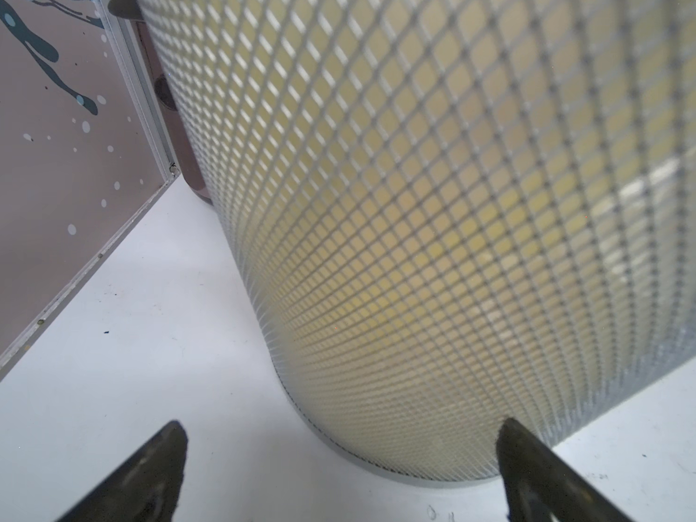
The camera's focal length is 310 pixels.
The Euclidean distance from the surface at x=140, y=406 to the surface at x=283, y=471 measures 100 mm.
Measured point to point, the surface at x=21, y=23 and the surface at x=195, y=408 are 359 mm apart.
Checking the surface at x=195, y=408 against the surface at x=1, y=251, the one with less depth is the surface at x=195, y=408.
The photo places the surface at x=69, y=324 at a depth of 238 mm.
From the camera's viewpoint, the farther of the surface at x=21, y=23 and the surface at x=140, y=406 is the surface at x=21, y=23.
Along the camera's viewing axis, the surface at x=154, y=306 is 251 mm out.
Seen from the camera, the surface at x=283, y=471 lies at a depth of 173 mm.
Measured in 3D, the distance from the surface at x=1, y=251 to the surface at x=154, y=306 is 153 mm.
